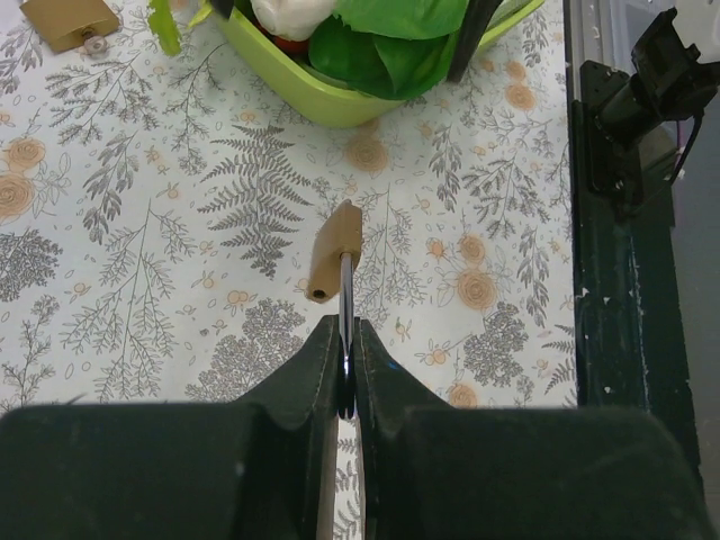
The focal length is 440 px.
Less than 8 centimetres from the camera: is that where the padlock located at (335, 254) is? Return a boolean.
false

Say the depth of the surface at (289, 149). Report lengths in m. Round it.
Estimated at 0.43 metres.

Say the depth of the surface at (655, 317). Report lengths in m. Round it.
0.46 metres or so.

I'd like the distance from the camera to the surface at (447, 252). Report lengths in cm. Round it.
43 centimetres, roughly.

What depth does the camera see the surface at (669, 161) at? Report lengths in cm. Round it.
Maybe 54 centimetres.

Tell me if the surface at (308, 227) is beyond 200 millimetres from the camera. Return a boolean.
true

